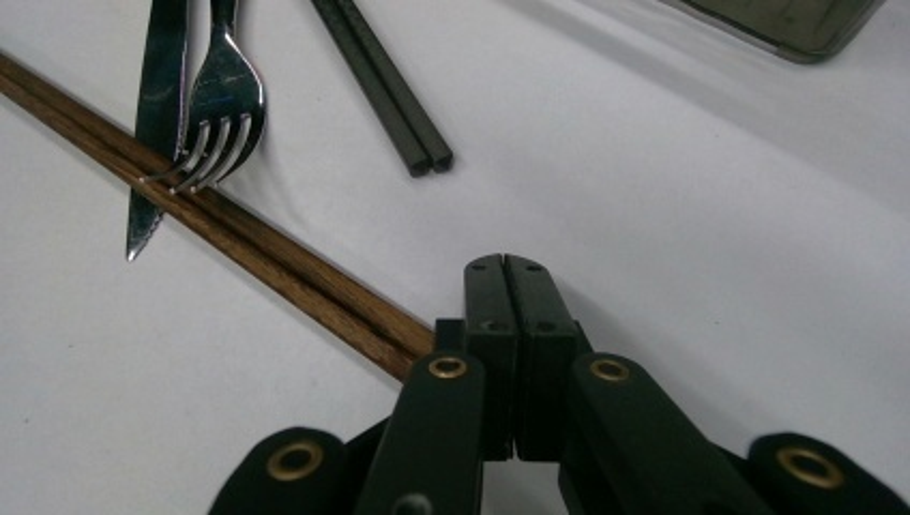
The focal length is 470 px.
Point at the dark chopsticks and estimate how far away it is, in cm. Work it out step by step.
Position in the image: (383, 86)
Endpoints: (364, 94), (399, 73)
Apparent size = sqrt((399 - 364)^2 + (94 - 73)^2) = 41 px
Actual size ≈ 1.2 cm
Depth = focal length * actual size / apparent size = 470 * 1.2 / 41 = 13.8 cm
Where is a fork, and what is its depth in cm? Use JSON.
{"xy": [222, 101], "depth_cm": 14.3}
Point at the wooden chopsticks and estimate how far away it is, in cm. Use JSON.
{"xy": [269, 267], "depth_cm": 12.1}
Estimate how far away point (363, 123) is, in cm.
13.8
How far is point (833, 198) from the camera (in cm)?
11.8
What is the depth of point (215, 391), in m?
0.110
